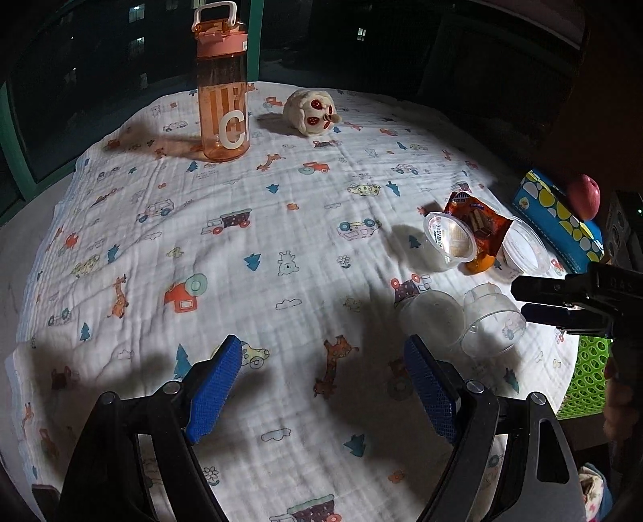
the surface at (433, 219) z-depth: 0.25 m
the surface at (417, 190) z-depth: 0.33 m
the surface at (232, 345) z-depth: 0.11 m
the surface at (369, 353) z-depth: 0.19 m
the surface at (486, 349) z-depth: 0.20 m
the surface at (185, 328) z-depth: 0.18 m
